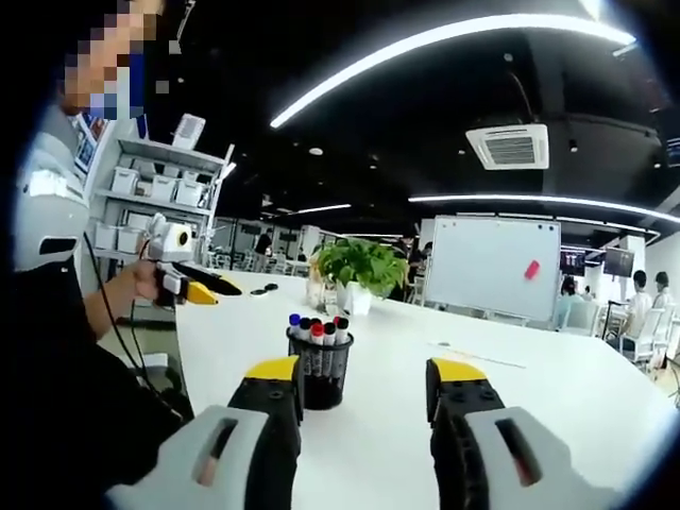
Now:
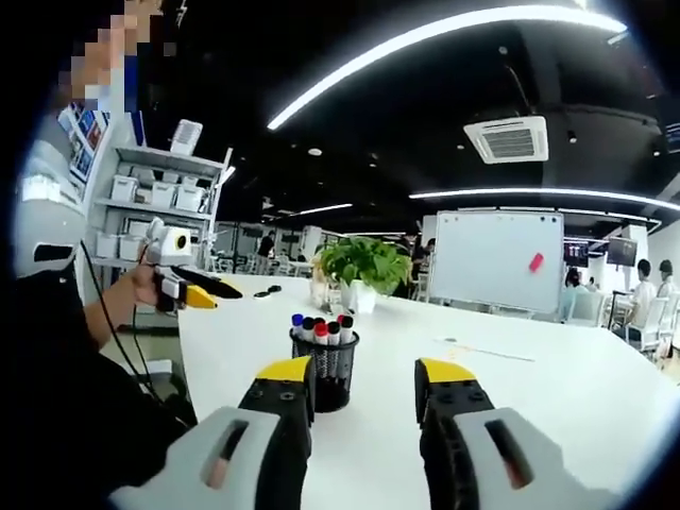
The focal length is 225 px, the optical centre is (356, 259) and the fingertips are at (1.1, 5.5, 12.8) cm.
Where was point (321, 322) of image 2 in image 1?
[317, 322]
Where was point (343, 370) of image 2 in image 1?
[337, 370]
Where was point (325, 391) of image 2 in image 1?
[316, 390]
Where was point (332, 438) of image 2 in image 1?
[324, 435]
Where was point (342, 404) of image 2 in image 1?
[335, 403]
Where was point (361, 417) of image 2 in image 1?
[355, 416]
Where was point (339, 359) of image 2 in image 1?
[333, 359]
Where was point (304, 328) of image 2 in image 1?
[301, 328]
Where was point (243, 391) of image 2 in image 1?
[233, 389]
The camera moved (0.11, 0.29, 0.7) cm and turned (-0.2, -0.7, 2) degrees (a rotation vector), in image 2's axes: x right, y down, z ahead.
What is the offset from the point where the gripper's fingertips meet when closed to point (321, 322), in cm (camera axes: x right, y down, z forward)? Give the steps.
In image 1: (317, 322)
Lens distortion: small
Corrected for the turn = (317, 322) rotated by (0.2, 0.7, -2) degrees = (322, 322)
Parallax in x = 322 - 321 = 1 px, too small to triangulate
Depth by eye: about 23.9 cm
Right of the camera: about -3.9 cm
Down from the camera: about 6.9 cm
Offset = (right, down, depth) - fingertips = (-3.9, 6.9, 23.9) - (1.1, 5.5, 12.8) = (-5.0, 1.4, 11.1) cm
If I closed now, would that point be between the fingertips? no
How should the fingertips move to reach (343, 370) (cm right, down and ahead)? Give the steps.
In image 1: (337, 370)
Lens distortion: small
Corrected for the turn = (337, 370) rotated by (0.2, 0.7, -2) degrees = (344, 369)
Parallax in x = 344 - 343 = 1 px, too small to triangulate
Depth by eye: about 24.7 cm
Right of the camera: about -1.5 cm
Down from the camera: about 13.3 cm
Offset = (right, down, depth) - fingertips = (-1.5, 13.3, 24.7) - (1.1, 5.5, 12.8) = (-2.6, 7.8, 11.9) cm
If I closed now, would that point be between the fingertips? no
